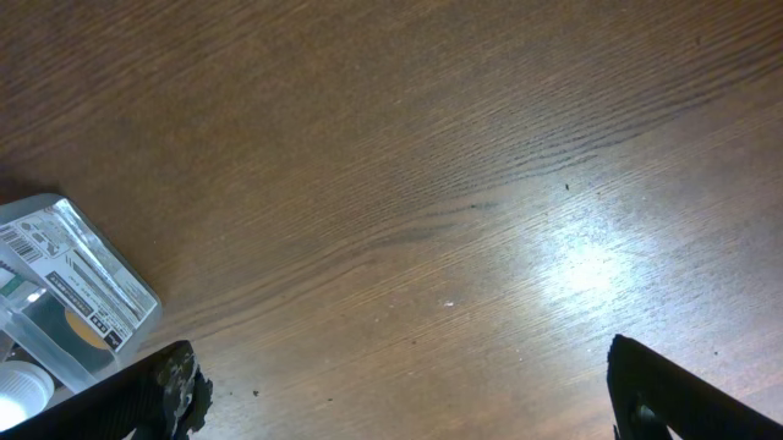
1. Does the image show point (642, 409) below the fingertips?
yes
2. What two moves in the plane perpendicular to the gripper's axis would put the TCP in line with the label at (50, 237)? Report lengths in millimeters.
left by 197 millimeters, down by 34 millimeters
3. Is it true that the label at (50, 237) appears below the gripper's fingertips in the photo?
no
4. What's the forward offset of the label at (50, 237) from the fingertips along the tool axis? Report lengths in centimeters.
13.0 centimeters
